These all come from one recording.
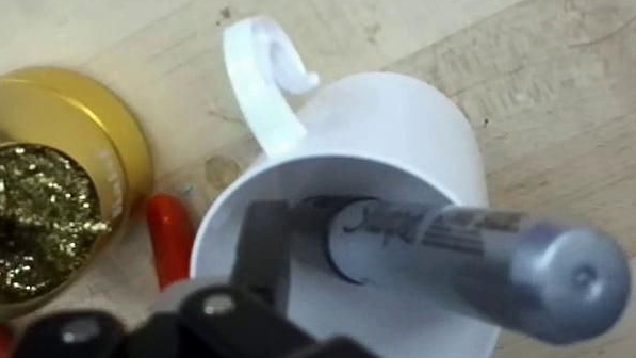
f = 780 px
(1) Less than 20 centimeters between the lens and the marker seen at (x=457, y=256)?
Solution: Yes
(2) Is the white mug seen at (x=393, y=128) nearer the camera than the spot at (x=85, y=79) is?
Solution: Yes
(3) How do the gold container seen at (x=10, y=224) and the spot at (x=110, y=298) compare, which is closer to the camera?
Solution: The gold container seen at (x=10, y=224)
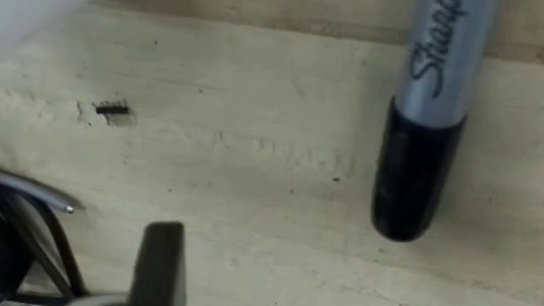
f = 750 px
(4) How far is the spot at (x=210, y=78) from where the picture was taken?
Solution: Around 28.0 centimeters
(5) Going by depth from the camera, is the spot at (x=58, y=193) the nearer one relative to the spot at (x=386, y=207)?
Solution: No
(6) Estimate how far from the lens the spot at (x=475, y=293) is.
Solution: Around 28.2 centimeters
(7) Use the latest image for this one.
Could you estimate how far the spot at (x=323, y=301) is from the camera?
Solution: Around 32.0 centimeters
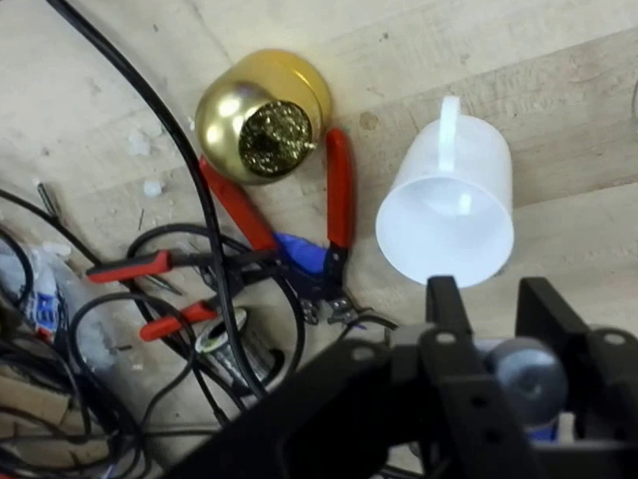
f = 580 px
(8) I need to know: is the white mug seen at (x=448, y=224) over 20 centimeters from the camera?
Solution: Yes
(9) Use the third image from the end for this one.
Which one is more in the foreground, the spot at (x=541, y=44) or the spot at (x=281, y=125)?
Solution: The spot at (x=281, y=125)
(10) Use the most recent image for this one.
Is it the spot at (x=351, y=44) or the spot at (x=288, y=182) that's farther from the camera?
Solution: The spot at (x=288, y=182)
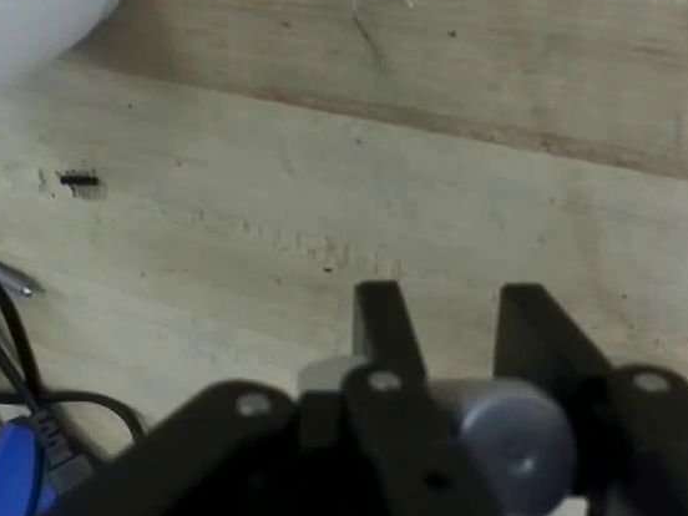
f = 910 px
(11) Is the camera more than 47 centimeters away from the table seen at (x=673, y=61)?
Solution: No
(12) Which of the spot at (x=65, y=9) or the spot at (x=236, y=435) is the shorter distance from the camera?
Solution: The spot at (x=236, y=435)
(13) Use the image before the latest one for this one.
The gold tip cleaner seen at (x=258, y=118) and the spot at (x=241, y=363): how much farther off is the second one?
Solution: Around 12.5 centimeters
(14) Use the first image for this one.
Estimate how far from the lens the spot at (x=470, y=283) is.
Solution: Around 13.6 centimeters
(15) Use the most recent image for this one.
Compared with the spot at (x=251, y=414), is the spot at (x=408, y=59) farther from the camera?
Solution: Yes
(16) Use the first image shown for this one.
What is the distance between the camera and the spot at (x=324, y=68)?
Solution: Around 24.7 centimeters
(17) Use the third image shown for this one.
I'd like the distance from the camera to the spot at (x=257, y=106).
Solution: Around 31.2 centimeters
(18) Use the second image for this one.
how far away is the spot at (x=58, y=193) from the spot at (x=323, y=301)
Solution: Around 13.9 centimeters
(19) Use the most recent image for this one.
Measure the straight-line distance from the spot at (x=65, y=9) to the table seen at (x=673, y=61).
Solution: Around 15.8 centimeters
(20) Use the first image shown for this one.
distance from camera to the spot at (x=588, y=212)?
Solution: Around 25.3 centimeters
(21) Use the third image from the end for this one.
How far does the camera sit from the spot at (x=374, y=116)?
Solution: Around 25.9 centimeters
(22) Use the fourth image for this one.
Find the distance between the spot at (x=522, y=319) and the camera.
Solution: Around 15.9 centimeters
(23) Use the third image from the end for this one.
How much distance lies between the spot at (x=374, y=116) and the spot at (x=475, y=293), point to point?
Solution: Around 8.0 centimeters
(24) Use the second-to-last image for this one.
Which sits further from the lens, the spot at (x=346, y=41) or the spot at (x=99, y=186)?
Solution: The spot at (x=99, y=186)
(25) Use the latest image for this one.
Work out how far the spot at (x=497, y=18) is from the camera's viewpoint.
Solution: Around 23.4 centimeters
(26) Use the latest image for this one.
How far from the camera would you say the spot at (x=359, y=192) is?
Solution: Around 28.1 centimeters
